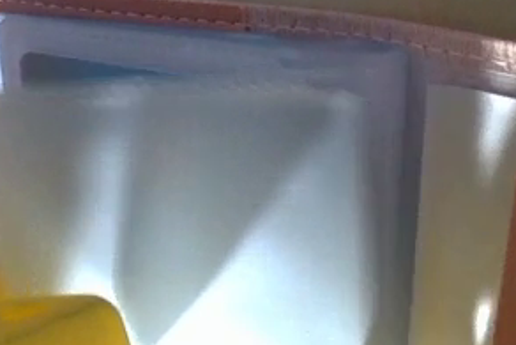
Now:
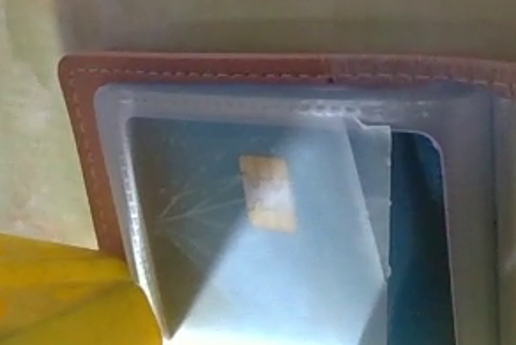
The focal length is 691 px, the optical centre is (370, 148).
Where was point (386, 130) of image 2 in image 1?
moved
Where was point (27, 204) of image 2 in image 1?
out of view
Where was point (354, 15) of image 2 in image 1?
out of view
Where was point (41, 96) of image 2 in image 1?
out of view
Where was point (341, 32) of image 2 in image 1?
out of view
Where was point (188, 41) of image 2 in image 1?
out of view
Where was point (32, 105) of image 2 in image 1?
out of view
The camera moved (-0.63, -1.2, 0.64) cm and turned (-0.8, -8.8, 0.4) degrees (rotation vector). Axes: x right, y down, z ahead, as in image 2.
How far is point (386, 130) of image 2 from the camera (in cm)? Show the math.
Same point in image 1: it moved, so can't triangulate
Depth ≈ 8.3 cm
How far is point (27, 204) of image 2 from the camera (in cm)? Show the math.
Same point in image 1: out of view, so can't triangulate
Depth ≈ 15.6 cm
